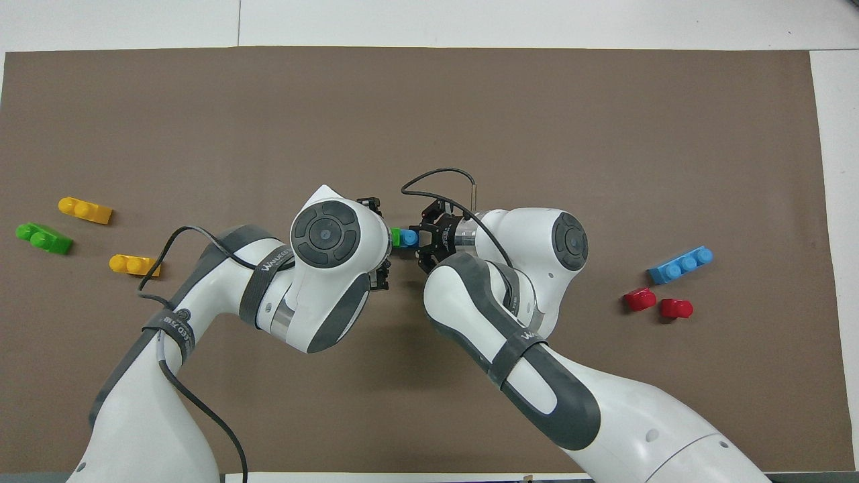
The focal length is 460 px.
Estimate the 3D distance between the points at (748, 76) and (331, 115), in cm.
81.1
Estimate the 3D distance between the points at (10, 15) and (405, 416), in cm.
111.1
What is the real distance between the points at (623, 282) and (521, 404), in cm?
50.3
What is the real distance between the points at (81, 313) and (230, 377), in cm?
30.5
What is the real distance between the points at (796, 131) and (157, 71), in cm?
124.0
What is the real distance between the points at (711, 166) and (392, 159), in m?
0.608
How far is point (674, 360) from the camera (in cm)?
83.6
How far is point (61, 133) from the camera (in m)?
0.885
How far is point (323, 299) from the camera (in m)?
0.476
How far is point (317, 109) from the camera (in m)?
0.889
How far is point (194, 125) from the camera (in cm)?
88.4
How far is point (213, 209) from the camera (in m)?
0.861
